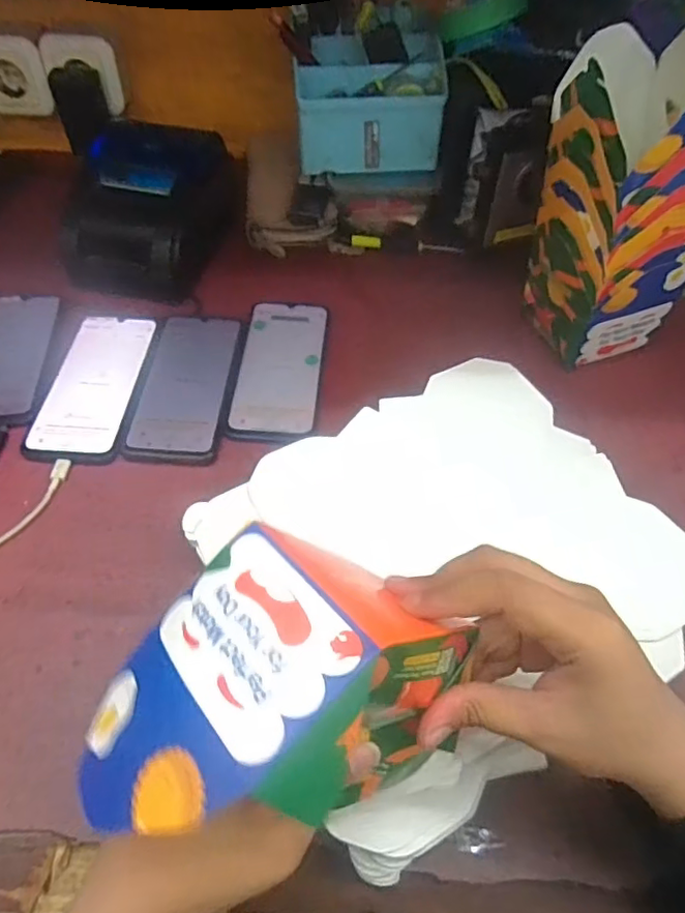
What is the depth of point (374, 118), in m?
0.589
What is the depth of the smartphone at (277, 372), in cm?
55.8
